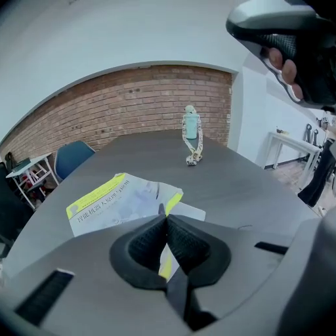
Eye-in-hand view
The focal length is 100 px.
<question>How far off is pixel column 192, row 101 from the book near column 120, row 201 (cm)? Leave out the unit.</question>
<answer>122.7</answer>
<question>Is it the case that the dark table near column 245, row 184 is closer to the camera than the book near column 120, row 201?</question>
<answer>No</answer>
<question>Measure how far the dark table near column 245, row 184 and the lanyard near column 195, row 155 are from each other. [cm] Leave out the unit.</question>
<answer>19.7</answer>
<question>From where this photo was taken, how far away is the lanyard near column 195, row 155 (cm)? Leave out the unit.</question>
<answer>37.7</answer>
